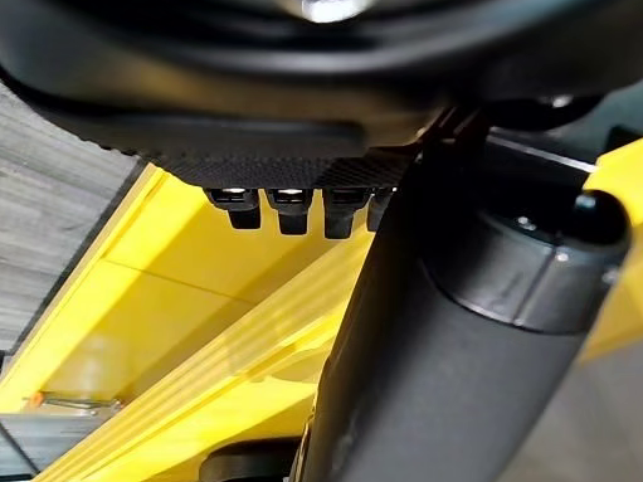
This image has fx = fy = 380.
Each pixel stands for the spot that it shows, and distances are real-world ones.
> Can you measure the point at (95, 307) to the point at (491, 407)? Round it. Tell me briefly.
Around 88 centimeters, point to point.
> Which one's nearer, the point at (243, 404) or the point at (491, 407)? Answer in a sentence.
The point at (491, 407) is closer to the camera.
> Is the camera more than 56 centimeters away from the point at (316, 317)?
No.
> What distance is the point at (126, 461) from the camera at? Round it. Tell me briefly.
45 centimeters or so.
